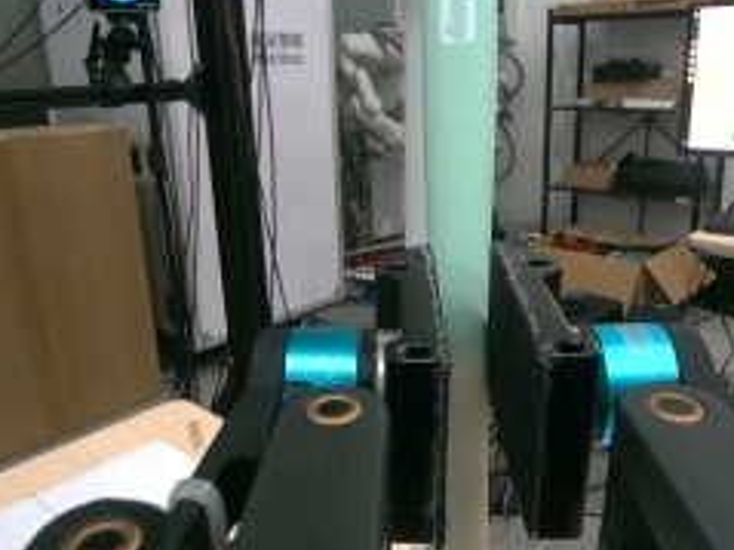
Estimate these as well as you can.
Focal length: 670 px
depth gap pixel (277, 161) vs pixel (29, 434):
1.5 ft
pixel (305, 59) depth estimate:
7.8 ft
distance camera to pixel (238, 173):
4.6 ft
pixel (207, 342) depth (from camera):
7.4 ft
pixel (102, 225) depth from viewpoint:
6.4 ft
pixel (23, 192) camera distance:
5.9 ft
